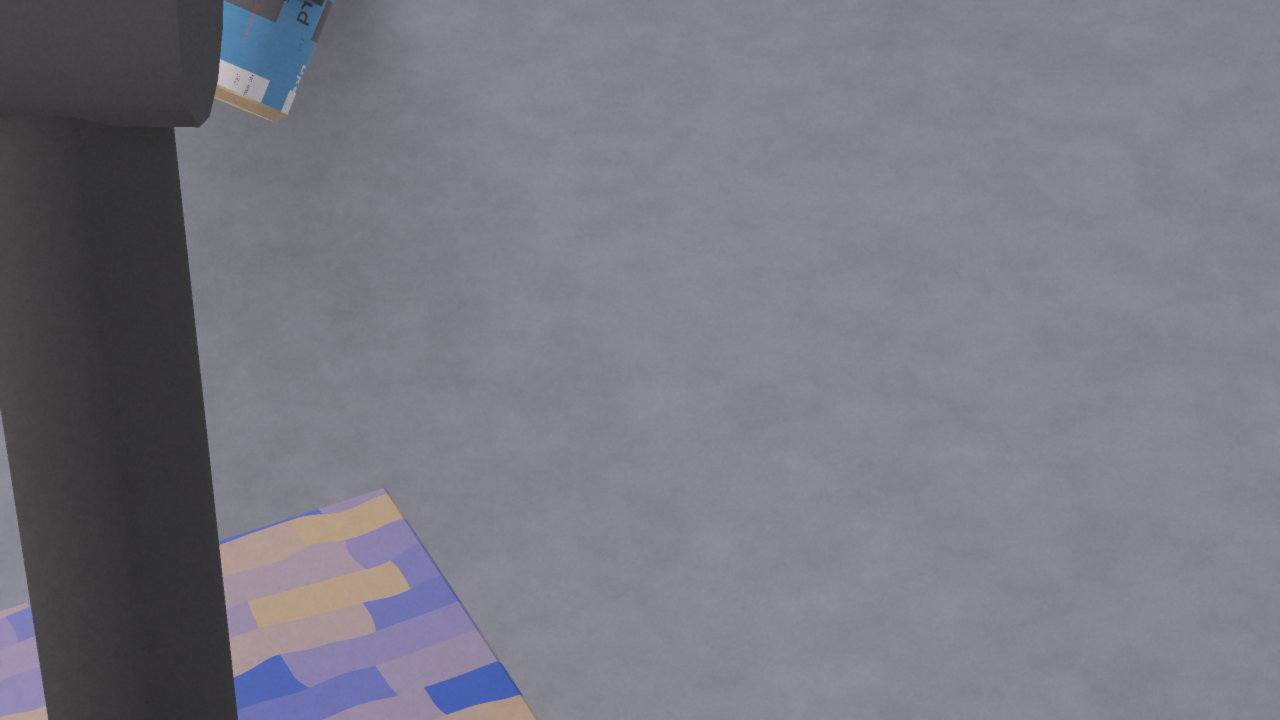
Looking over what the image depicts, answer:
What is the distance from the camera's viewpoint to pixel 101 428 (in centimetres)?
109.5

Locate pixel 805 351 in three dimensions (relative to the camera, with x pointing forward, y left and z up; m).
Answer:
(3.055, -0.150, 0.008)

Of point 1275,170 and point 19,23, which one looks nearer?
point 19,23

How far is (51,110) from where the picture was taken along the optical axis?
3.340 ft

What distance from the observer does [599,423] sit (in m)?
2.979

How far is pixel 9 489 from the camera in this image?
2.917 metres

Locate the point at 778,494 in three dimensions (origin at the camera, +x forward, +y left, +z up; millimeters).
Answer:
(2902, -120, -116)

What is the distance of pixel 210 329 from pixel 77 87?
6.872 feet

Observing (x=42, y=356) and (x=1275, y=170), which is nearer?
(x=42, y=356)

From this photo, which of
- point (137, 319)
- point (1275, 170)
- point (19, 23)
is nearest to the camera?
point (19, 23)

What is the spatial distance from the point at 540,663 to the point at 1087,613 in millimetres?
455

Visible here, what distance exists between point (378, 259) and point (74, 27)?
2.177m

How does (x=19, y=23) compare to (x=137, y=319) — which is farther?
(x=137, y=319)

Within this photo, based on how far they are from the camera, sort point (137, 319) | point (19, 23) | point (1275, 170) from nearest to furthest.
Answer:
point (19, 23)
point (137, 319)
point (1275, 170)

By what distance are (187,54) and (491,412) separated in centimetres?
198.8

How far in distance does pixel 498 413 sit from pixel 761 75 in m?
0.586

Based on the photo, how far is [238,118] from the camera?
3352 mm

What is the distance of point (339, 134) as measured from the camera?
3.329 metres

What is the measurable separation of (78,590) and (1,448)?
1.860 m

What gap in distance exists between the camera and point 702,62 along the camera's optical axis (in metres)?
3.422

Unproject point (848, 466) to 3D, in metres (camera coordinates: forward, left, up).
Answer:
(2.930, -0.182, -0.093)

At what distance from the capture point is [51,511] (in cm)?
112.1

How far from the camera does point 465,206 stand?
3.233 meters
